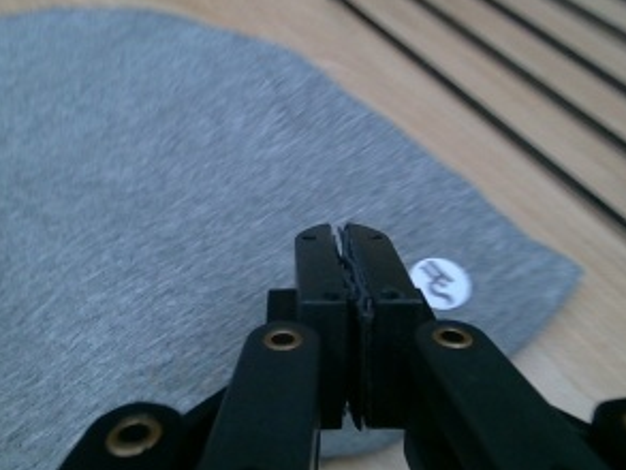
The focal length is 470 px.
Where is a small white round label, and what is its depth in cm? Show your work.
Position in the image: (439, 283)
Edges: (427, 260), (460, 306)
Apparent size = √((460 - 427)² + (306 - 260)²) = 57 px
Physical size ≈ 1.7 cm
Depth = focal length · physical size / apparent size = 470 · 1.7 / 57 = 14.0 cm
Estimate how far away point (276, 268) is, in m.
0.144
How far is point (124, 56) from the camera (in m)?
0.197
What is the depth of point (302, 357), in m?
0.066
